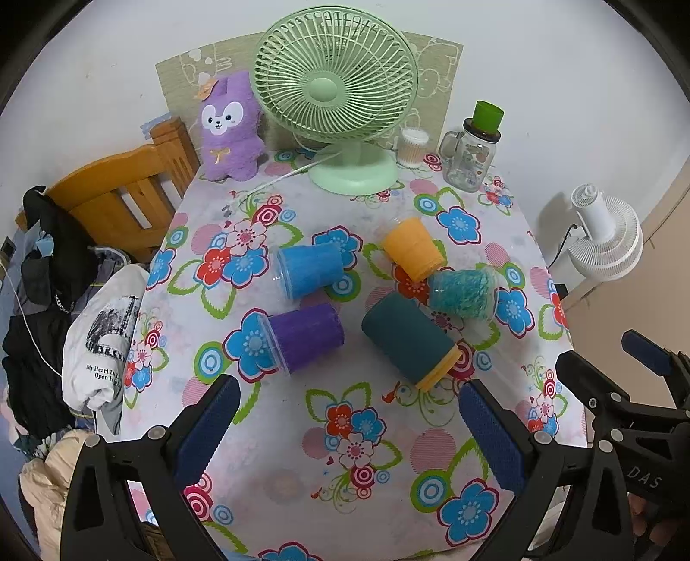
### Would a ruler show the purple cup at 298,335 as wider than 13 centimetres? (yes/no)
no

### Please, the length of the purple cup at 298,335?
8.0 centimetres

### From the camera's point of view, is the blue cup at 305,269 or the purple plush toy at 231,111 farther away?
the purple plush toy

